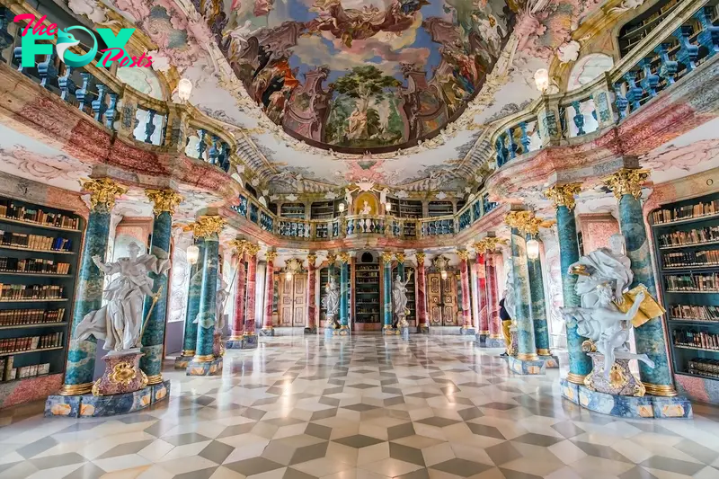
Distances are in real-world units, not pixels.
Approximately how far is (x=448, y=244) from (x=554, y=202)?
950 centimetres

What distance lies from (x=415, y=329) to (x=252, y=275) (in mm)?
8978

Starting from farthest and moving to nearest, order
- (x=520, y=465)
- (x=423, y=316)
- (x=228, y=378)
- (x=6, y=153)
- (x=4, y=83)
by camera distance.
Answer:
(x=423, y=316)
(x=228, y=378)
(x=6, y=153)
(x=4, y=83)
(x=520, y=465)

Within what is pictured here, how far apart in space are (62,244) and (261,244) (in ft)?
26.0

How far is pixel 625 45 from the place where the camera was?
273 inches

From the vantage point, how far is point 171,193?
6.78m

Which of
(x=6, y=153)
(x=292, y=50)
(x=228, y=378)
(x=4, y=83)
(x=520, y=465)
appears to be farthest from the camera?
(x=292, y=50)

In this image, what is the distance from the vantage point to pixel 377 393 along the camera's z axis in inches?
250

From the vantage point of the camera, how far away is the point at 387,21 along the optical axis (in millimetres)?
10555

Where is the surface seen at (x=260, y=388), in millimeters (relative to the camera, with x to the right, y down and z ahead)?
(-1987, 2985, 6707)

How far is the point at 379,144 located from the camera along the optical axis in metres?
15.2

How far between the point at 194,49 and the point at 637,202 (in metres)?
9.89

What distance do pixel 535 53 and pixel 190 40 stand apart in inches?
323

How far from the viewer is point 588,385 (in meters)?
5.65

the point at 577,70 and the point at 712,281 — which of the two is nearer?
the point at 712,281

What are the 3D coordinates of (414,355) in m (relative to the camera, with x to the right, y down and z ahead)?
(1.75, 3.68, 10.63)

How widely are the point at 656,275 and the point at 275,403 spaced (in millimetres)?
8329

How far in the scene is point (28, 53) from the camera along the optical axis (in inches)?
183

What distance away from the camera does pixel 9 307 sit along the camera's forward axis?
6809 millimetres

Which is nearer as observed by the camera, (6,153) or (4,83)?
(4,83)

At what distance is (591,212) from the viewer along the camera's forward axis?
9.25m

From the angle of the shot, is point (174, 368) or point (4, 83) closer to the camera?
point (4, 83)

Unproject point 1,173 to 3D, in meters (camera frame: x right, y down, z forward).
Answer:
(-6.89, -1.26, 6.45)
